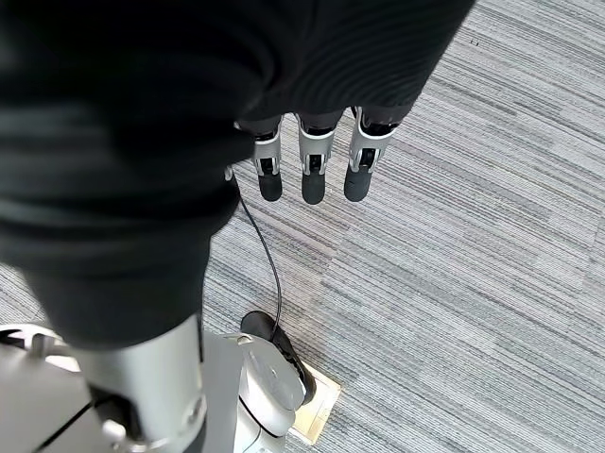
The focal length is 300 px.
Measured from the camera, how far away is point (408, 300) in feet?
1.858

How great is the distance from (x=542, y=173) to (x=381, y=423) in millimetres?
584

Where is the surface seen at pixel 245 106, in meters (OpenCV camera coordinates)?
(-0.009, -0.028, 0.063)

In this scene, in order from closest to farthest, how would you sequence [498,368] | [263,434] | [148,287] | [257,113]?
[148,287] → [257,113] → [263,434] → [498,368]

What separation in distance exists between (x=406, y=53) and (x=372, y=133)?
6.6 centimetres

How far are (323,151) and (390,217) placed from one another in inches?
18.98

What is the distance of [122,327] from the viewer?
0.222 ft

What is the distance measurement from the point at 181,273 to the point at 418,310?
1.882 ft

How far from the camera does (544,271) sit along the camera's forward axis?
1.851ft

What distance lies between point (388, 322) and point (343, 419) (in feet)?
0.620

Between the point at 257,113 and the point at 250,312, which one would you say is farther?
the point at 250,312

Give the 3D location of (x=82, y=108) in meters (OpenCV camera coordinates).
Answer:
(-0.030, -0.019, 0.044)

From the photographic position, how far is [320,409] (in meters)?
0.535

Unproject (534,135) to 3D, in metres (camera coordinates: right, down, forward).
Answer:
(0.519, -0.223, 0.628)

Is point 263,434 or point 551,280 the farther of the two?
point 551,280

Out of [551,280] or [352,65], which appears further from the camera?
[551,280]

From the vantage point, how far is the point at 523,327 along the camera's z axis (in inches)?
21.48

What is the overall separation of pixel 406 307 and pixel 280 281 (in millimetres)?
245

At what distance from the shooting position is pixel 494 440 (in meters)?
0.509

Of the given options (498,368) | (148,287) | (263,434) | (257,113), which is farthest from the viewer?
(498,368)

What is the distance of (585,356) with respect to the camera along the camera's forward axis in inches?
20.84

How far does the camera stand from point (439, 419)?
521 millimetres

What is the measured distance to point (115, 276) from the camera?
0.060 meters
